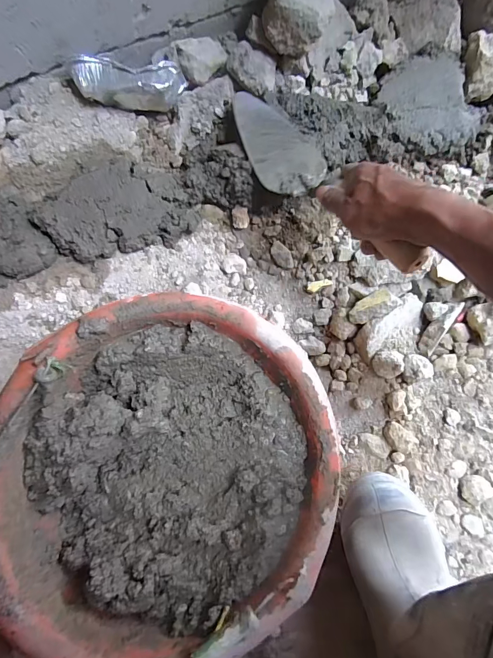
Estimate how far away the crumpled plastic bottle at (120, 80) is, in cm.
50.0
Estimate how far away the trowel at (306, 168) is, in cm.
44.7
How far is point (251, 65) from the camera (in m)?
0.516
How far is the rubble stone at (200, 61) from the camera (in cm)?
51.6
